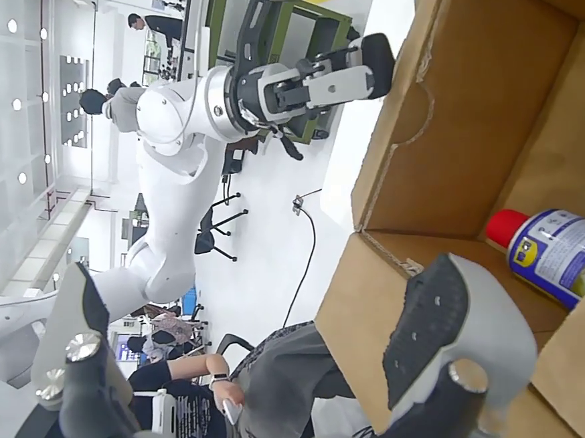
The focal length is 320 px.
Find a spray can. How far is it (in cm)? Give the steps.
Location: (559, 251)
Endpoints: (528, 282), (573, 214)
Size in pixels = √((573 − 528)² + (282 − 214)²) = 82 px
Real size ≈ 6.1 cm
Depth = focal length × real size ÷ size in pixels = 320 × 6.1 ÷ 82 = 23.8 cm
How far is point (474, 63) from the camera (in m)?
0.256
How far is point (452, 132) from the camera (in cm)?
28.3
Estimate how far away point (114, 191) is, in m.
5.658
